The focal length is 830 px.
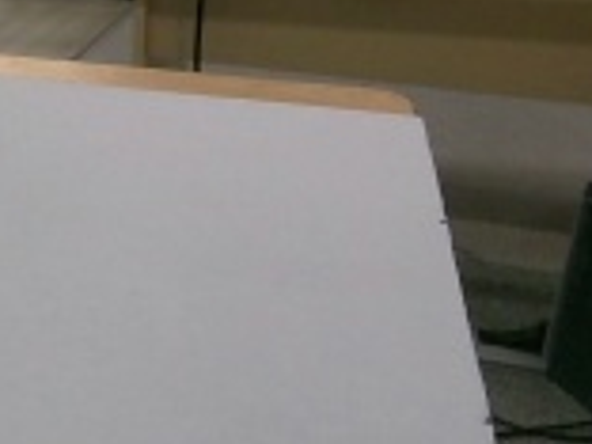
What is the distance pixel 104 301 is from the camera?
275mm

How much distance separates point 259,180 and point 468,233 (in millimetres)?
1539

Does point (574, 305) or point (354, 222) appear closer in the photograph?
point (574, 305)

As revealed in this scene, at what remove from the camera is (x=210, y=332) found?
26.8cm

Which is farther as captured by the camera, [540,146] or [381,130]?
[540,146]

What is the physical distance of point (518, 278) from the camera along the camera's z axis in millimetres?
1745

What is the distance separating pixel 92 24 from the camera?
290.9cm

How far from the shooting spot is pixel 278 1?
151.9 cm

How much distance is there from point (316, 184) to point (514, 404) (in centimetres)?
110.4

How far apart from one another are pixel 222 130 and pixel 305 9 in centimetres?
115.2

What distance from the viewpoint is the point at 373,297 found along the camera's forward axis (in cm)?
29.7

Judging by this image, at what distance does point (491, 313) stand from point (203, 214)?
1.354 m

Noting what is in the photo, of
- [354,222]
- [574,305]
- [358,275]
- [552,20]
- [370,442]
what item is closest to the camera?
[574,305]

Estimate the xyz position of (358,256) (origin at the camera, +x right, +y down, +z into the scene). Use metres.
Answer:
(0.022, 0.013, 0.323)

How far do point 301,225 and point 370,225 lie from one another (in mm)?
27

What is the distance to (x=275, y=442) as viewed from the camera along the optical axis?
0.226 m

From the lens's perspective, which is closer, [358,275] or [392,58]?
[358,275]

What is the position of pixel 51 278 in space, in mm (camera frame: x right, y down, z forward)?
(-86, 20, 283)

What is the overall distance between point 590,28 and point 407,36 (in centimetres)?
28.5

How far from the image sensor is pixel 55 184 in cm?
35.0

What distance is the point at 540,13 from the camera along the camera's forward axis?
150.5 centimetres

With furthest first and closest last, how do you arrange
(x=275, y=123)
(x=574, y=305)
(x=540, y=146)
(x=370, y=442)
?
(x=540, y=146), (x=275, y=123), (x=370, y=442), (x=574, y=305)

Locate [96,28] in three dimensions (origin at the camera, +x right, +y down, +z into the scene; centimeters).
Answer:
(-70.7, -69.3, 288.0)
